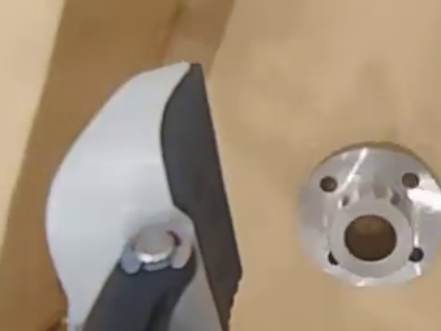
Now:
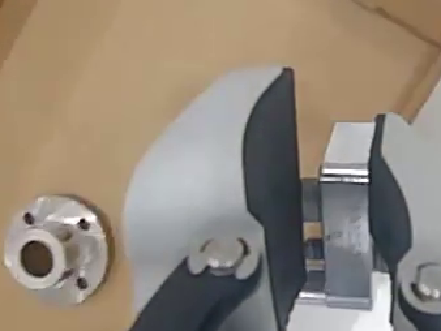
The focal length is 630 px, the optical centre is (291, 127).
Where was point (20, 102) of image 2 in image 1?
[280, 23]
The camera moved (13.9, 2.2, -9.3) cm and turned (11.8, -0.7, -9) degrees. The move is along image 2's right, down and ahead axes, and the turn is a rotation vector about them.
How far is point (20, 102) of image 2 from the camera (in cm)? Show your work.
In image 1: (280, 23)
Lens distortion: small
Without the rotation = (280, 23) rotated by (-11.8, 0.7, 9) degrees = (294, 153)
Parallax in x = 294 - 20 = 274 px
Pixels from centre = 294 - 291 = 3 px
Depth = (focal length · move right - pixels from centre · move ahead) / parallax = (630 · 13.9 - 3 · (-9.3)) / 274 = (8757 - (-27.9)) / 274 = 8784.9 / 274 = 32.1 cm
